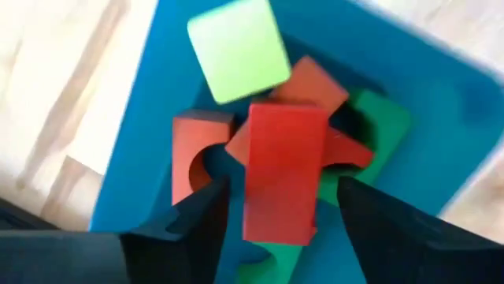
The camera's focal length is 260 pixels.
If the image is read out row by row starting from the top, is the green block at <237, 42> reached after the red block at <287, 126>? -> No
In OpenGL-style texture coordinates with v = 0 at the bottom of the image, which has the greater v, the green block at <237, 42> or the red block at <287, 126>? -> The green block
